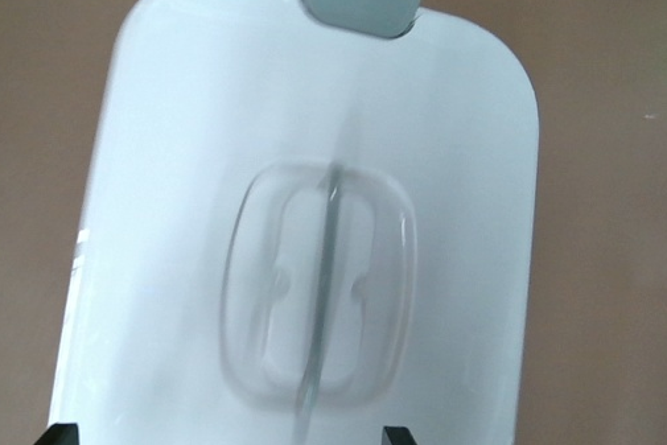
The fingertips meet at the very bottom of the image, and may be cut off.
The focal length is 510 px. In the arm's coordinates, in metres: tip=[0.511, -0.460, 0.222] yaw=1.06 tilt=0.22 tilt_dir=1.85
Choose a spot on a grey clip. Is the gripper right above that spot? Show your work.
Grey clip: at (341, 0)
Where the gripper would land: (214, 374)
Gap right in the picture ≈ 0.075 m
Gap up in the picture ≈ 0.209 m
Picture right, in the arm's axes = (cos(yaw), sin(yaw)) = (cos(1.06), sin(1.06)) = (0.489, 0.872)
Picture up, in the arm's axes = (-sin(yaw), cos(yaw)) = (-0.872, 0.489)
Move = gap right · picture right + gap up · picture up = 0.075 · (0.489, 0.872) + 0.209 · (-0.872, 0.489) = (-0.146, 0.168) m
New position = tip + move = (0.511, -0.460) + (-0.146, 0.168) = (0.365, -0.292) m
Distance to move = √((-0.146)² + 0.168²) = 0.223 m
Lined up (within 0.02 m)? 0.223 ≥ 0.02, so no
